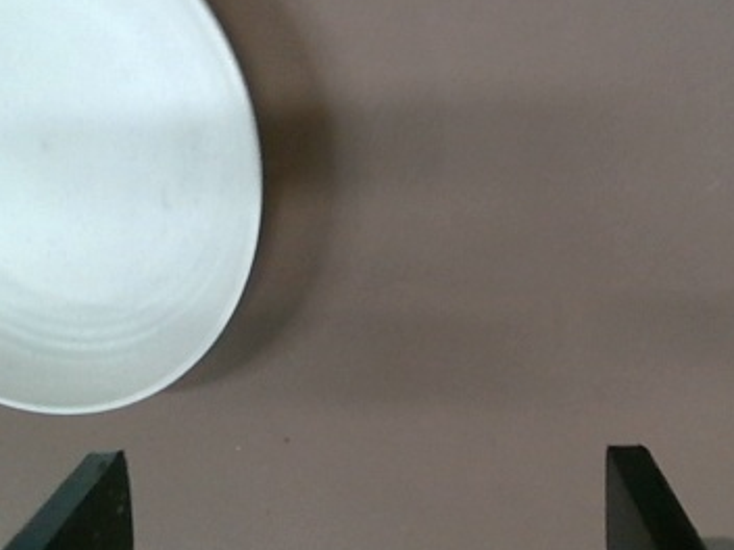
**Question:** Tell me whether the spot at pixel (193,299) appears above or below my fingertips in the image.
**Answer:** above

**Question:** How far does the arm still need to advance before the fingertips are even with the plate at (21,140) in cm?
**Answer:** 15.3 centimetres

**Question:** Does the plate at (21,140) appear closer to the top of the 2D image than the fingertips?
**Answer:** yes

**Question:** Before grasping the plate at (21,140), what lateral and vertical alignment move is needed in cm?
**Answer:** left 14.1 centimetres, then up 5.4 centimetres

